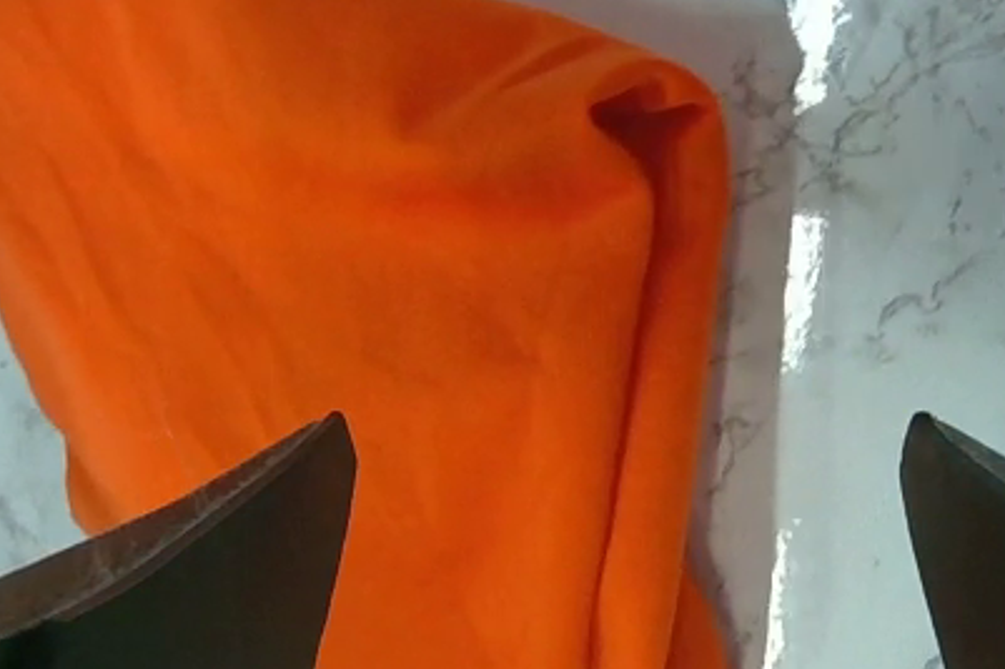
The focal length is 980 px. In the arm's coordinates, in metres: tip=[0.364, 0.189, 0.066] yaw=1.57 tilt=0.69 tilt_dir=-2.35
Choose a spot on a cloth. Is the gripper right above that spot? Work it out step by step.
Cloth: at (276, 181)
Spot straight below the gripper: (765, 322)
Error right in the picture ≈ -0.099 m
Error up in the picture ≈ 0.023 m
Picture right, in the arm's axes = (cos(yaw), sin(yaw)) = (cos(1.57), sin(1.57)) = (0.001, 1.000)
Picture up, in the arm's axes = (-sin(yaw), cos(yaw)) = (-1.000, 0.001)
Move = error right * picture right + error up * picture up = -0.099 * (0.001, 1.000) + 0.023 * (-1.000, 0.001) = (-0.023, -0.099) m
New position = tip + move = (0.364, 0.189) + (-0.023, -0.099) = (0.341, 0.090) m
Distance to move = sqrt((-0.023)^2 + (-0.099)^2) = 0.102 m
Lined up (within 0.02 m)? 0.102 >= 0.02, so no
